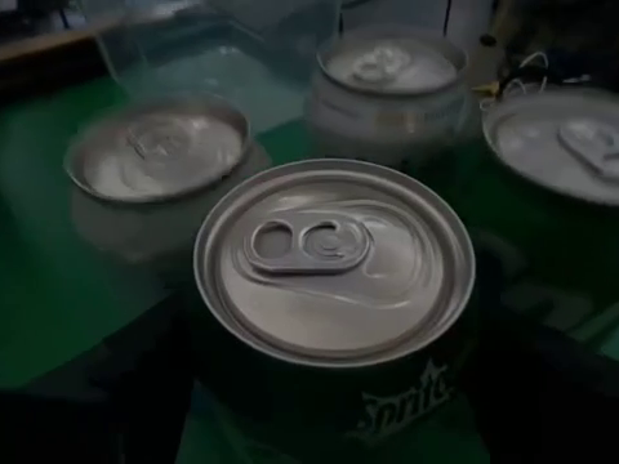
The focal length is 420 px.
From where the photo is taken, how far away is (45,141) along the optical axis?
1.155 feet

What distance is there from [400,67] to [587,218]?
3.18 inches

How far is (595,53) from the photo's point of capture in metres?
2.324

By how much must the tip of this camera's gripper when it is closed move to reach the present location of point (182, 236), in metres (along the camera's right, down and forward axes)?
(-0.035, -0.018, 0.002)

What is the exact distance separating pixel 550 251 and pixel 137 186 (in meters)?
0.108

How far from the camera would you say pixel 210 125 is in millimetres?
131

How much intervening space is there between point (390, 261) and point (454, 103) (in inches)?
3.51

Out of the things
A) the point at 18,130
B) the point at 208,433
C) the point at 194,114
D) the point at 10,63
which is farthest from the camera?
the point at 10,63

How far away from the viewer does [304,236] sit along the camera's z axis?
8.6 centimetres

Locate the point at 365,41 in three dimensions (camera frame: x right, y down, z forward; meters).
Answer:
(0.022, -0.076, 0.171)

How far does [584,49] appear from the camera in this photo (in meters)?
2.352

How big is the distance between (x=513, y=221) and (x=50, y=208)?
0.297m

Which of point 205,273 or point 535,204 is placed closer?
point 205,273

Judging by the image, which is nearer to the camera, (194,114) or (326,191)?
(326,191)

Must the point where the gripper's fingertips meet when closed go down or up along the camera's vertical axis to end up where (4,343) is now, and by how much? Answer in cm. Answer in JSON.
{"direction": "down", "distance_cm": 4.1}

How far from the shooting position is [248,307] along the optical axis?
7.7cm

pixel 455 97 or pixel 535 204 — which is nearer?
pixel 535 204

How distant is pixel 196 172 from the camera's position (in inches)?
4.48

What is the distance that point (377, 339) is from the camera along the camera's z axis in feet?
0.239

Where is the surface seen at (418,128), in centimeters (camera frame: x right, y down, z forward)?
(3.7, -3.5, 14.7)

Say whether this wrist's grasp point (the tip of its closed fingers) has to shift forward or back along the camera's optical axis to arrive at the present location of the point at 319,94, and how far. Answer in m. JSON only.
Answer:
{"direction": "forward", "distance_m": 0.044}

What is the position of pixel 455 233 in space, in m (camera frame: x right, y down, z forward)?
(0.029, 0.000, 0.088)

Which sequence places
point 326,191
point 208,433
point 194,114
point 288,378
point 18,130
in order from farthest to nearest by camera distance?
point 18,130
point 208,433
point 194,114
point 326,191
point 288,378

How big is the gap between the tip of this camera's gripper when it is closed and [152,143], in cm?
6.7

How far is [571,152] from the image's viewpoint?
0.116 m

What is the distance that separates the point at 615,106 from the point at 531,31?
119.19 inches

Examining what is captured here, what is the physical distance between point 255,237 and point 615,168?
0.091m
